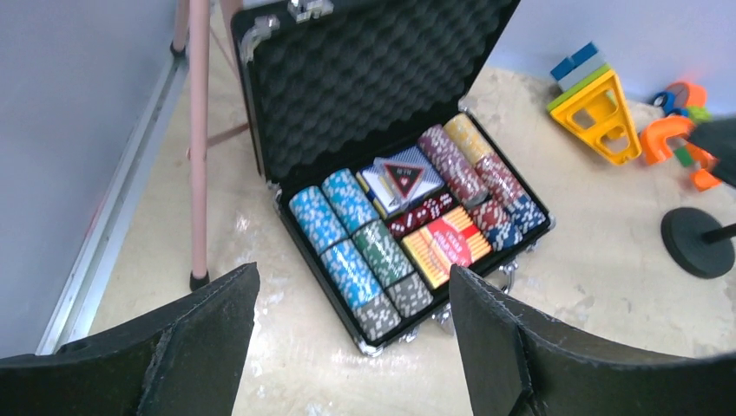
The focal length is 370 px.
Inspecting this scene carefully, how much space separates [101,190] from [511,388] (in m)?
0.500

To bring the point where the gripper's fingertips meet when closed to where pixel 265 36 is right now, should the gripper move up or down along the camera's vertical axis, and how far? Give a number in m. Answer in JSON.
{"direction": "up", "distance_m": 0.137}

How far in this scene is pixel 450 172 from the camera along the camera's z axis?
1.531ft

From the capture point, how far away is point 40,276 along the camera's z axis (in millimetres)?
369

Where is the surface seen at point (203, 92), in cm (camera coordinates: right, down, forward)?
(-13.1, -9.1, 28.4)

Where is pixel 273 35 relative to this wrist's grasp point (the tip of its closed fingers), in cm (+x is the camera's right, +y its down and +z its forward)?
(-5.8, -14.1, 9.6)

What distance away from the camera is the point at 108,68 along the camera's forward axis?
0.422 meters

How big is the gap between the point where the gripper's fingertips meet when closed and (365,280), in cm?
24.4

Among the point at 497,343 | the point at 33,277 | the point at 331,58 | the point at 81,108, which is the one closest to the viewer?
the point at 497,343

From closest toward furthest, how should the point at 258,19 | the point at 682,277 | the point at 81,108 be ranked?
the point at 258,19 → the point at 81,108 → the point at 682,277

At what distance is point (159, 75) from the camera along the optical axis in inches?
20.01

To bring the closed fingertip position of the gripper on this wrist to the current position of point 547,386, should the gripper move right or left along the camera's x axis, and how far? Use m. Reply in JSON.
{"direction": "right", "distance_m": 0.040}

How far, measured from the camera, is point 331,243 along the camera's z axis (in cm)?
39.5

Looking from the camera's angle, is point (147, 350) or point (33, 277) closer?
point (147, 350)

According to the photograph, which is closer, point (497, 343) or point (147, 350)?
point (147, 350)

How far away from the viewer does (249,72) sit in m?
0.257

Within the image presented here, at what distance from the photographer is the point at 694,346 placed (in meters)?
0.488

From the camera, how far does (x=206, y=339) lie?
0.098m

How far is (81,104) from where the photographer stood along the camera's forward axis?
1.279 feet

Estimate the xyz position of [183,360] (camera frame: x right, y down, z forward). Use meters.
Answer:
(-0.045, 0.035, 0.087)

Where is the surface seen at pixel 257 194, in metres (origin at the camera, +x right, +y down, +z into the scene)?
(-0.140, -0.020, 0.449)

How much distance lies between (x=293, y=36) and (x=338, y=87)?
91mm

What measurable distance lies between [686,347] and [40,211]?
0.767 metres

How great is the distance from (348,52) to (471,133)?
233 millimetres

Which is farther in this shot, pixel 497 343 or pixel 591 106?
pixel 591 106

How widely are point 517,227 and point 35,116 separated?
51.0 centimetres

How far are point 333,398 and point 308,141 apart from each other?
26.9 centimetres
